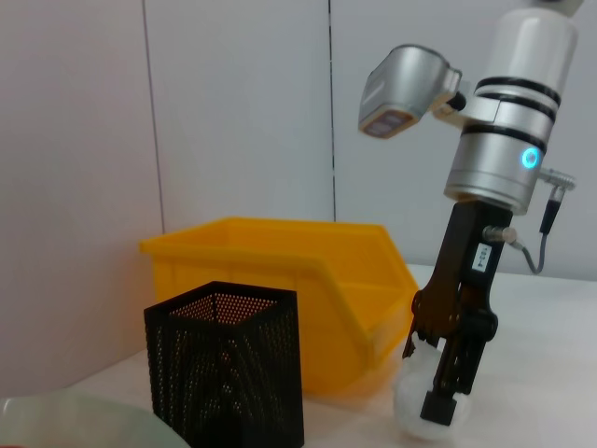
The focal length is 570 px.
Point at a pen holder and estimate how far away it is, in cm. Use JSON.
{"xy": [223, 373], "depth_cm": 32.8}
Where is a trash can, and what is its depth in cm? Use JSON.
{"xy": [281, 279], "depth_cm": 44.9}
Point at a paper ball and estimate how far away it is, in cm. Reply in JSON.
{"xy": [413, 406], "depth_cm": 37.1}
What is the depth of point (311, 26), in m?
0.84
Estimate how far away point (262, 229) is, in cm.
59.7
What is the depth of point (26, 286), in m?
0.46
